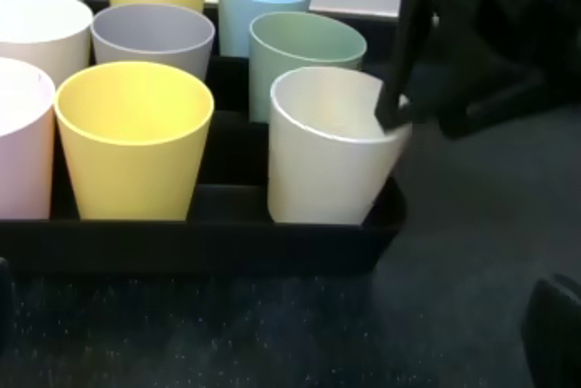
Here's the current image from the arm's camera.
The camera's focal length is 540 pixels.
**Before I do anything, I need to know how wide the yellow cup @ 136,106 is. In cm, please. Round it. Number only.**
6

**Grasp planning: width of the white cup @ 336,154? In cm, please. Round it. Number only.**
6

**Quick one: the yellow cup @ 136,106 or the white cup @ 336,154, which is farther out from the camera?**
yellow cup

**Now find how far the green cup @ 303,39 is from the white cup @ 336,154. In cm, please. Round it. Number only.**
14

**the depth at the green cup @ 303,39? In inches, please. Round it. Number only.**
15

